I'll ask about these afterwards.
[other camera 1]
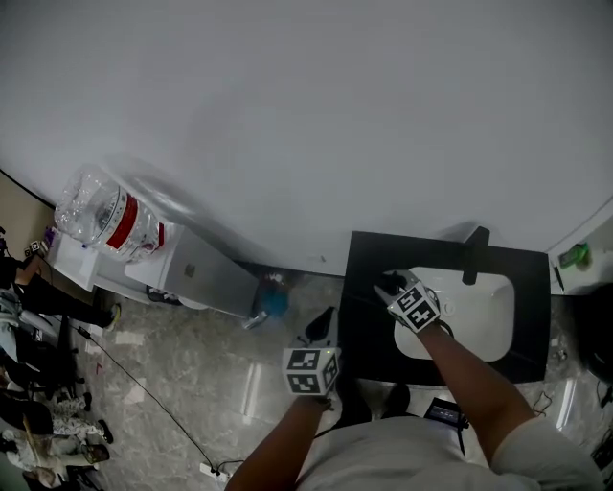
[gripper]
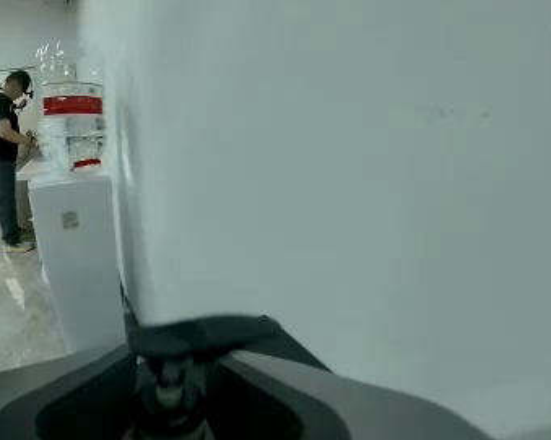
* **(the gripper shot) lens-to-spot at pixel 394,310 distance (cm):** 24.1
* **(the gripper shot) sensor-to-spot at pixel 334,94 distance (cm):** 24.7
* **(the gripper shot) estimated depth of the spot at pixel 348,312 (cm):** 27.6
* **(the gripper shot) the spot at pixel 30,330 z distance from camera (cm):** 74.8
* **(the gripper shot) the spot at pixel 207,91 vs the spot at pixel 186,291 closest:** spot at pixel 207,91
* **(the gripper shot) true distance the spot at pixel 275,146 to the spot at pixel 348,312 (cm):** 21.1
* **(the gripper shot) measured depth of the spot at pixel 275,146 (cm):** 31.2
